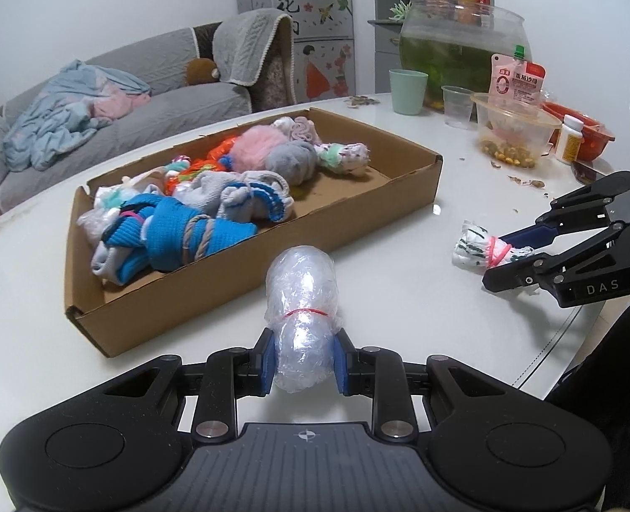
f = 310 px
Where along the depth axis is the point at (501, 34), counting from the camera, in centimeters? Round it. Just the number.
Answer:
38
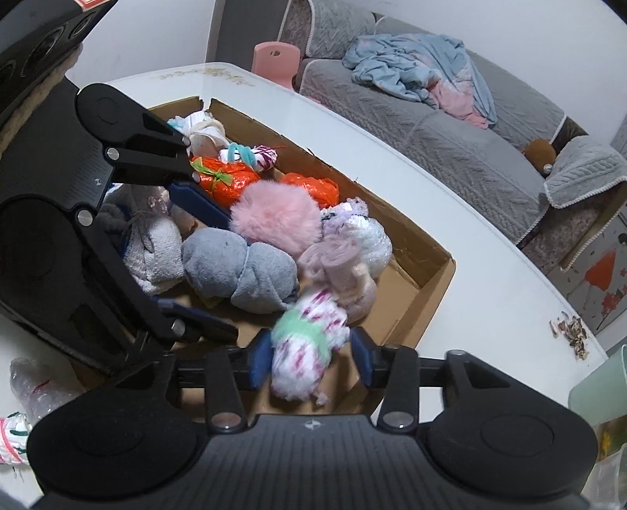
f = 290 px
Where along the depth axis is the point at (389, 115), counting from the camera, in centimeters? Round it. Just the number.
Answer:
93
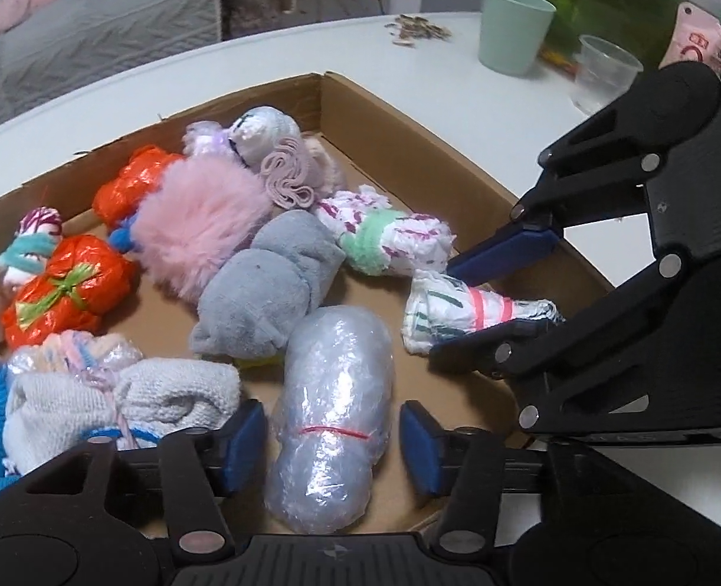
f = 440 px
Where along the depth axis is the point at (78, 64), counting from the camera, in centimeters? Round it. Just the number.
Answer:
74
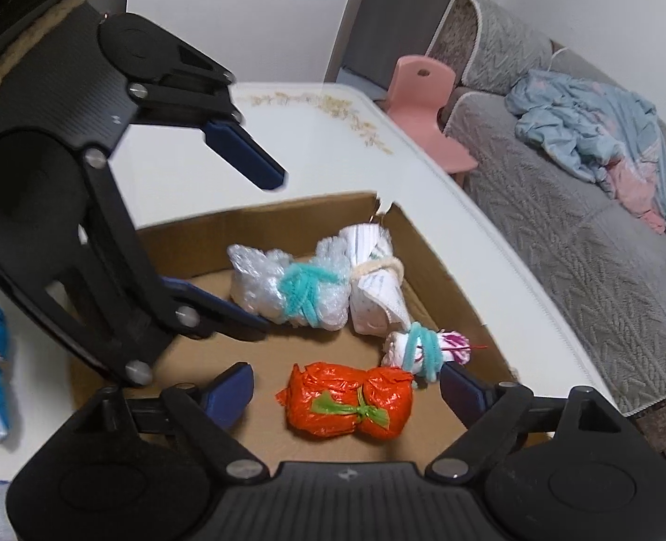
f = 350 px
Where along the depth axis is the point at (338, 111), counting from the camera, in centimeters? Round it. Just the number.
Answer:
48
